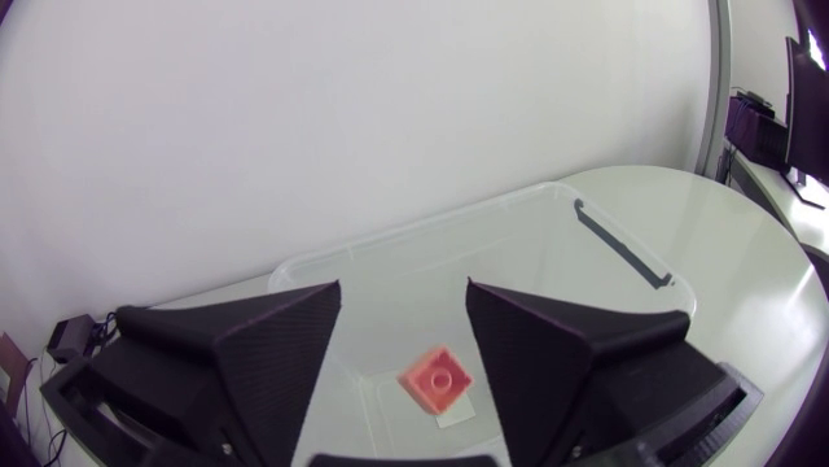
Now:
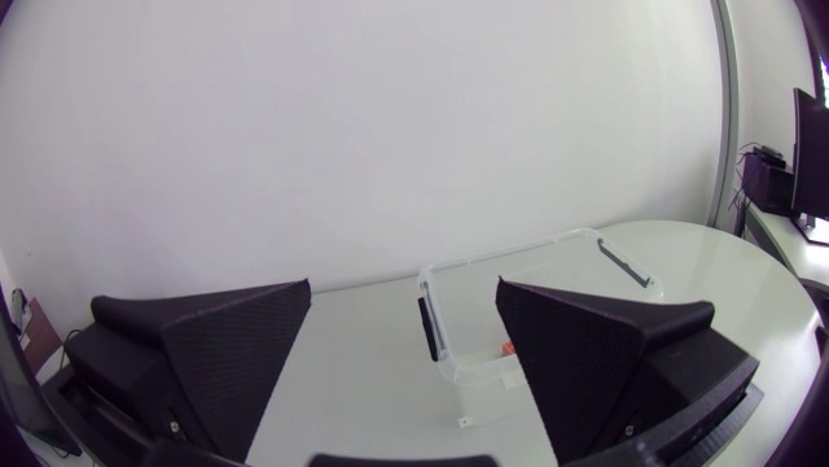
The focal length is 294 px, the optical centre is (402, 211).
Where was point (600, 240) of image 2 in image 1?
[578, 202]
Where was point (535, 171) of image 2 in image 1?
[476, 105]
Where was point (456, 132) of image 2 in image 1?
[355, 58]
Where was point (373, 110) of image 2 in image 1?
[240, 46]
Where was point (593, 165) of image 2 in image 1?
[556, 97]
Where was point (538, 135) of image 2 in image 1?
[476, 56]
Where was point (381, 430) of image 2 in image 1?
out of view
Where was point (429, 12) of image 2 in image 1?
out of view
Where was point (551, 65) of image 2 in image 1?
out of view
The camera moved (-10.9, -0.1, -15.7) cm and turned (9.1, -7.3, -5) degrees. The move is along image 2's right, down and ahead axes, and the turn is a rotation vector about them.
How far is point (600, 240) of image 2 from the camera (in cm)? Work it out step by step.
Match in image 1: (578, 202)
Lens distortion: too large to triangulate
Depth ≈ 36.9 cm
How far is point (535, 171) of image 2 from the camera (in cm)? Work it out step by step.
Match in image 1: (476, 105)
Lens distortion: too large to triangulate
Depth ≈ 63.0 cm
